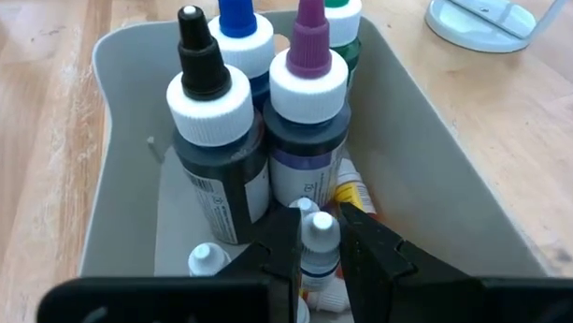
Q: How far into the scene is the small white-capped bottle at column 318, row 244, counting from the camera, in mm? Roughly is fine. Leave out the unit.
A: 94
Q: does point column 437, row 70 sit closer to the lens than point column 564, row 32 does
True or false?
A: true
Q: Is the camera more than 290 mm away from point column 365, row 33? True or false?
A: false
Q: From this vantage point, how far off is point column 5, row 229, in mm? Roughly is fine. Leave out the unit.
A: 160
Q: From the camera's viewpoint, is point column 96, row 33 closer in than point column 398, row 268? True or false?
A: false
